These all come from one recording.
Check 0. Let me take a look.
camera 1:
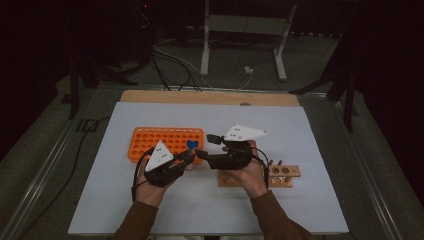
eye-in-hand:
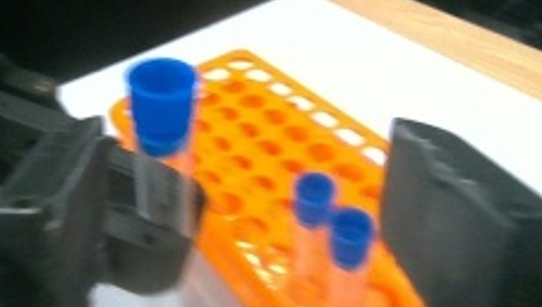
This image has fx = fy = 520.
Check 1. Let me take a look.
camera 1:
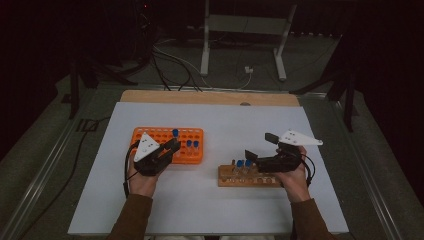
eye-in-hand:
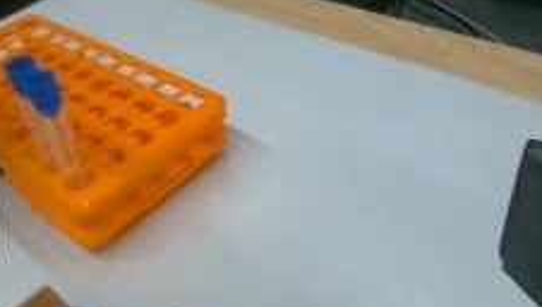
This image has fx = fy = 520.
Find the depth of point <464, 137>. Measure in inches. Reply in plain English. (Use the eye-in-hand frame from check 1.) 14.4 inches from the camera.
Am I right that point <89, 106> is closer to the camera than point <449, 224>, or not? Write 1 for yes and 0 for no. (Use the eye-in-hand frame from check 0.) 0
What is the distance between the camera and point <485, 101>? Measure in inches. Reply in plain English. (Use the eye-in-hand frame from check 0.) It's roughly 16.9 inches from the lens.
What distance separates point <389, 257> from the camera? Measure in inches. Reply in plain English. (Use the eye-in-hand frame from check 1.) It's about 11.7 inches away.
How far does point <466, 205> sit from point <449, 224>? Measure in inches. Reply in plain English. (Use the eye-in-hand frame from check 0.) About 0.2 inches.
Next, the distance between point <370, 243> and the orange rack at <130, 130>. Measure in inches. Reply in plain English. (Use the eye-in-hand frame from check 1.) Close to 6.0 inches.
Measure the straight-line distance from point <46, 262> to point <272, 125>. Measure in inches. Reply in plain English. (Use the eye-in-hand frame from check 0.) 10.7 inches or so.
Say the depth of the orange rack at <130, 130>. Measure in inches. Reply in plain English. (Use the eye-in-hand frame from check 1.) I'd say 12.2 inches.
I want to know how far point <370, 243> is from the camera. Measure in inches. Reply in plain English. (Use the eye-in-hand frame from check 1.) It's about 12.0 inches away.
